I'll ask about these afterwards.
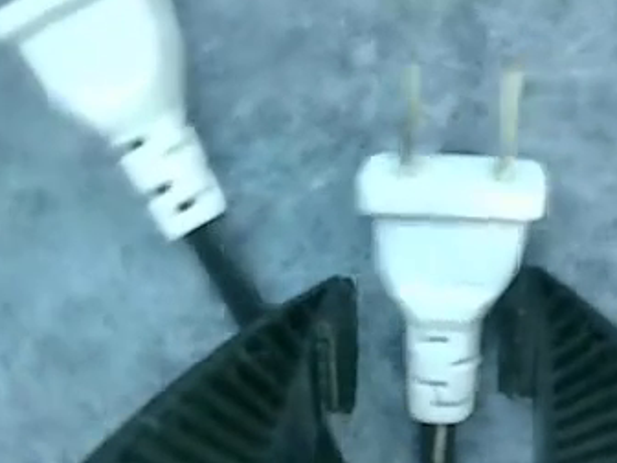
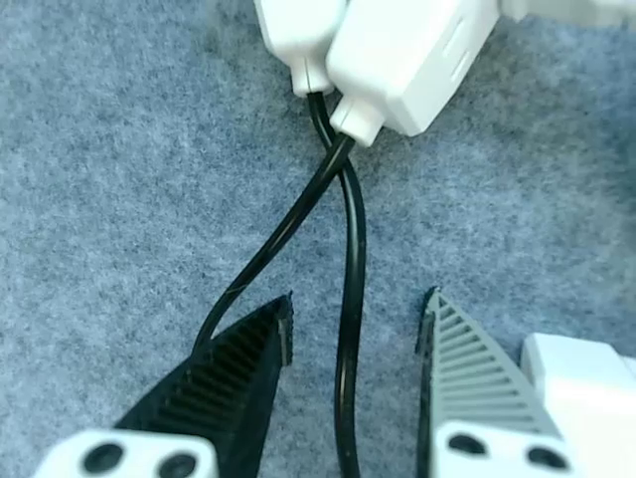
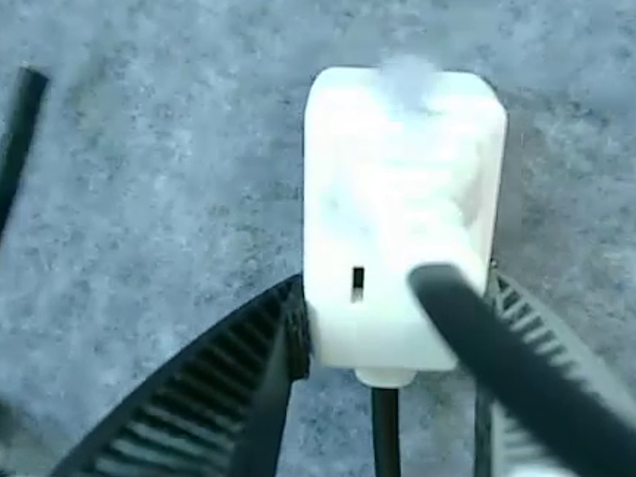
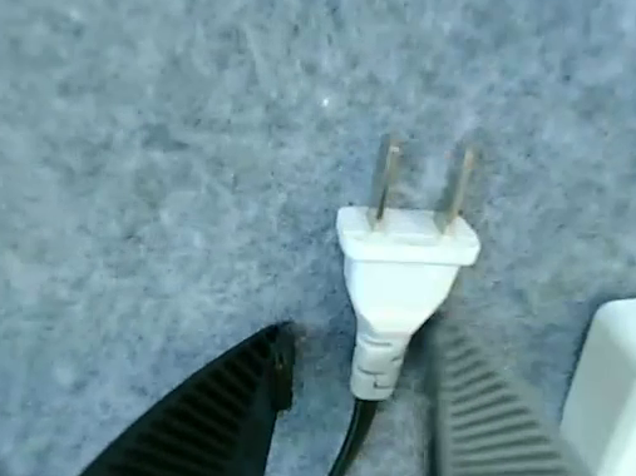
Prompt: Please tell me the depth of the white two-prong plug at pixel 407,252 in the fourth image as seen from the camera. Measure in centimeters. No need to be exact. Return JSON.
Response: {"answer_cm": 10}

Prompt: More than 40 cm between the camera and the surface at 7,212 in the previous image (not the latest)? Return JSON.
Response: {"answer": false}

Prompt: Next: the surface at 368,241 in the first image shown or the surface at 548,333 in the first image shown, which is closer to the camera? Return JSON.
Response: {"answer": "surface at 548,333 in the first image shown"}

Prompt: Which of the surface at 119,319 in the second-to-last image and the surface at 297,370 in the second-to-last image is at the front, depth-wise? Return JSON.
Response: {"answer": "surface at 297,370 in the second-to-last image"}

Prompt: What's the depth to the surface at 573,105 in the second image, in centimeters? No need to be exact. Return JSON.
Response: {"answer_cm": 10}

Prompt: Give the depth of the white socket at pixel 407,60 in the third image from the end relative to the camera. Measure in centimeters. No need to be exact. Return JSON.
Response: {"answer_cm": 8}

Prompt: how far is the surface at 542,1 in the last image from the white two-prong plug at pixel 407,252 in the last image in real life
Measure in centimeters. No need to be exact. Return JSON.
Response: {"answer_cm": 4}

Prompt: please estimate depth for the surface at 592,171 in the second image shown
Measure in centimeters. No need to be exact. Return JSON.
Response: {"answer_cm": 10}

